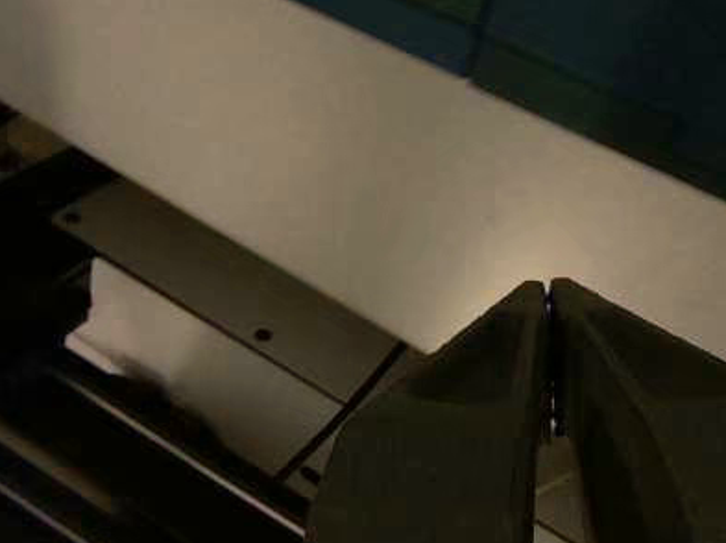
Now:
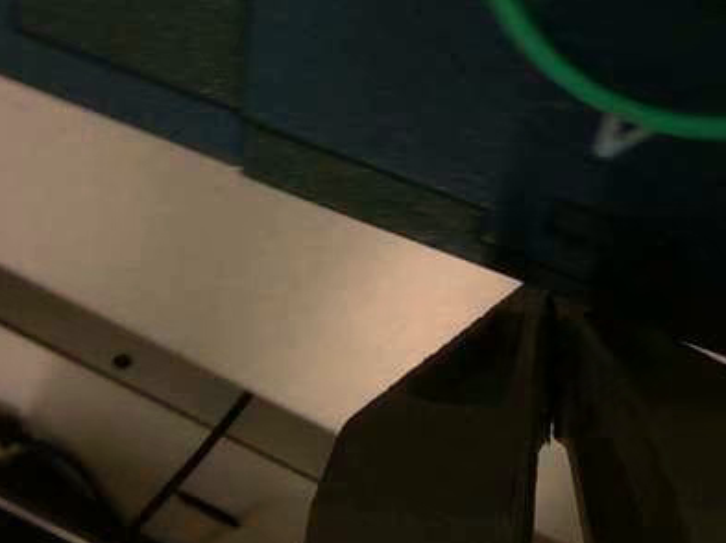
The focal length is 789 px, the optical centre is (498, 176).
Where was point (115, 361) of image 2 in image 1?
[256, 334]
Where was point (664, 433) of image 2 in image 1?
on the gripper
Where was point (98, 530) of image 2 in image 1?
[249, 479]
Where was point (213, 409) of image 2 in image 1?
[346, 385]
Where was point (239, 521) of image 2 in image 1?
hidden
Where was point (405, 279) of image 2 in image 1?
[577, 226]
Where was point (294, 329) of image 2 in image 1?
[462, 277]
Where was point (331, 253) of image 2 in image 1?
[507, 200]
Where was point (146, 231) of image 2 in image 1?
[333, 178]
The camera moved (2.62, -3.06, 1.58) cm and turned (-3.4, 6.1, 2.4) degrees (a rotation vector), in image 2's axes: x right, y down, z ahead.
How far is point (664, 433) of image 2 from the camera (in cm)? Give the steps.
In image 1: it moves with the camera, so can't triangulate
Depth ≈ 8.0 cm
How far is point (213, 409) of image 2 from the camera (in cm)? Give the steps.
In image 1: (346, 385)
Lens distortion: small
With the camera's turn undone = (346, 385) rotated by (3.4, -6.1, -2.4) degrees = (268, 348)
Parallax in y = 348 − 409 = -61 px
Pixels from centre = 348 − 176 = 172 px
Depth = (focal length × move down − pixels from centre × move ahead) ÷ parallax = (789 × (-3.06) − 172 × 1.58) ÷ (-61) = (-2414.34 − 271.76) ÷ (-61) = -2686.1 ÷ (-61) = 44.0 cm
